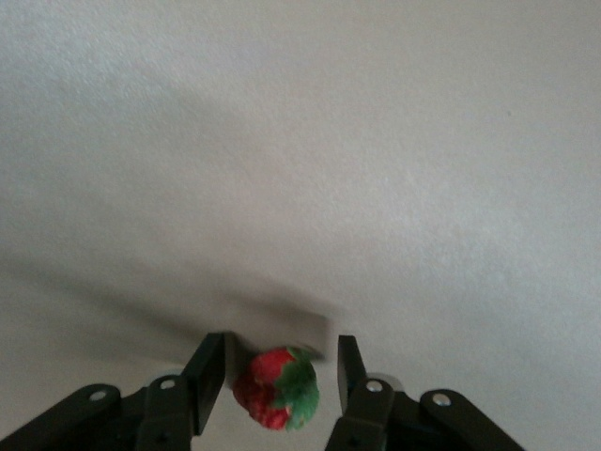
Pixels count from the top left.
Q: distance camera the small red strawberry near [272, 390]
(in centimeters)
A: Close to 14.0 centimetres.
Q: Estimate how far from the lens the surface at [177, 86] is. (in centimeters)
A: Approximately 13.9 centimetres.
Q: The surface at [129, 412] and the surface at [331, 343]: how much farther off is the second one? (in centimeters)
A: 5.5 centimetres more distance.
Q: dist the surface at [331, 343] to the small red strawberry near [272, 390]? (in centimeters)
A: Around 3.5 centimetres, point to point.
